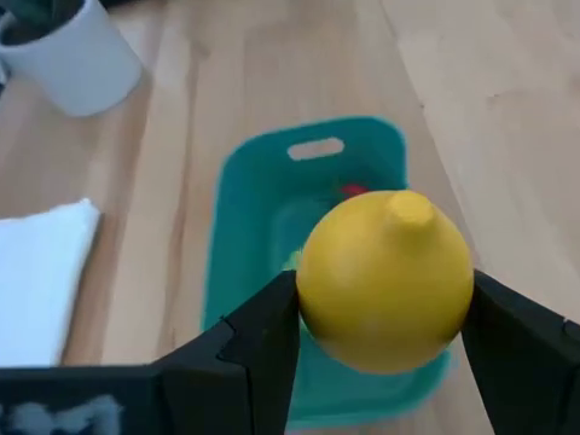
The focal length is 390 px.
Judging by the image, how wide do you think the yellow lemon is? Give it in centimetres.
4.1 centimeters.
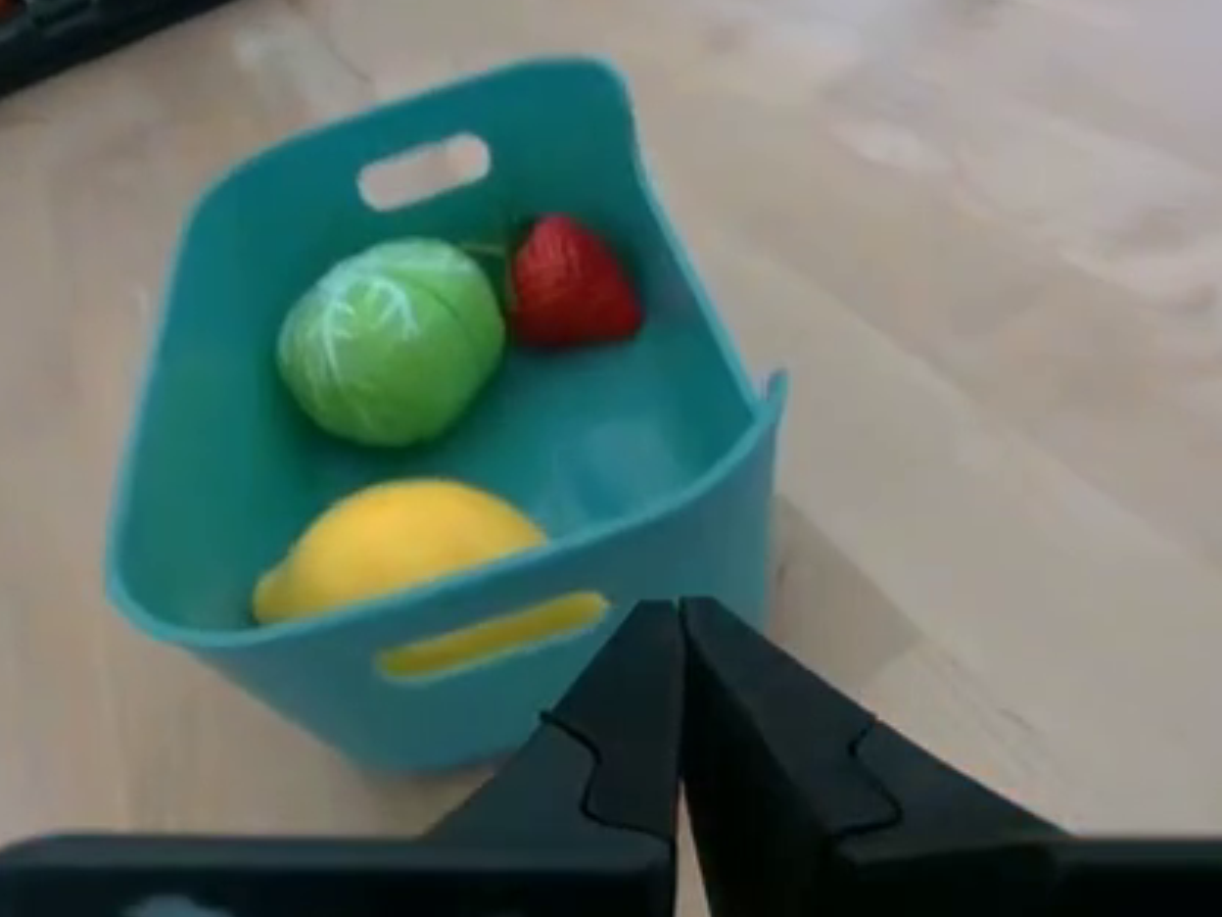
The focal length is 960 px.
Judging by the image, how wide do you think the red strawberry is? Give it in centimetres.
3.0 centimeters.
